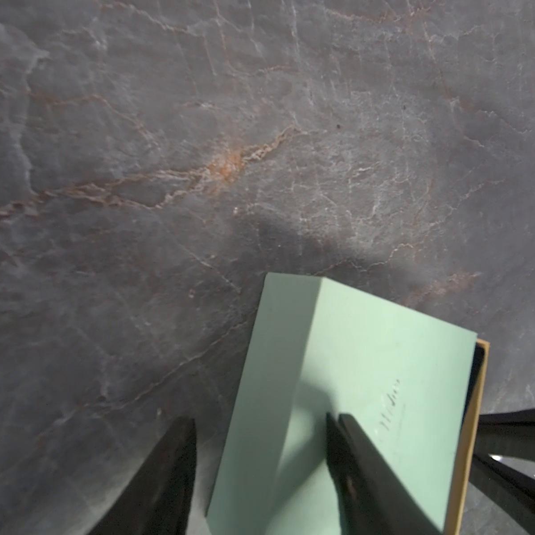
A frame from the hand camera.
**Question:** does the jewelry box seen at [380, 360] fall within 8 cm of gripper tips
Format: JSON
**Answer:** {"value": true}

